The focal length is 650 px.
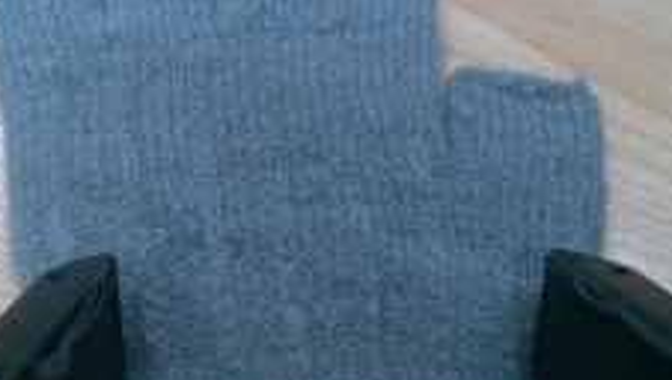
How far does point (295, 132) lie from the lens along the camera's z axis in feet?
0.34

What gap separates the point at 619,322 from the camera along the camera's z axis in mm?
76

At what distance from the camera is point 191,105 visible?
0.10 meters

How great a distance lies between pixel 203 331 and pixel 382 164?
0.04m

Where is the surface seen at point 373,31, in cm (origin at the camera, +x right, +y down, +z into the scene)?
(0.6, -2.8, 11.9)

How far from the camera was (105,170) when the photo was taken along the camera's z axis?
3.87 inches

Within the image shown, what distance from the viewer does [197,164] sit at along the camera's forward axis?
9.9cm

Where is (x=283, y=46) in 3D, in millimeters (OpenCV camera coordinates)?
(-9, -25, 114)

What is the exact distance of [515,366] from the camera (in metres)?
0.09

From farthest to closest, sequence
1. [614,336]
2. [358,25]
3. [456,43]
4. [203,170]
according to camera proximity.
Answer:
[456,43] > [358,25] > [203,170] > [614,336]

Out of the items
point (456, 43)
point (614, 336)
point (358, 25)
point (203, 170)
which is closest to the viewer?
point (614, 336)

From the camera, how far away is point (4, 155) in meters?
0.12

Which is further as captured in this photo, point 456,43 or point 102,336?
point 456,43

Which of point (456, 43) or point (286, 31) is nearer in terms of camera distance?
point (286, 31)

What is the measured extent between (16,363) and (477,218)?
0.222 feet

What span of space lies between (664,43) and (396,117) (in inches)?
2.85

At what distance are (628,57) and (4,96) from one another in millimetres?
124

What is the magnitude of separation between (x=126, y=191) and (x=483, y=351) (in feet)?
0.19

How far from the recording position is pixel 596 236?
4.07 inches

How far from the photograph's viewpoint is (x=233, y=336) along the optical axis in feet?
0.29

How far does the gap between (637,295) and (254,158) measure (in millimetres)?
56

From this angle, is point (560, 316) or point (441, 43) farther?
point (441, 43)

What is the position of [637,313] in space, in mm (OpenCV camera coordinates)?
(34, 14, 76)
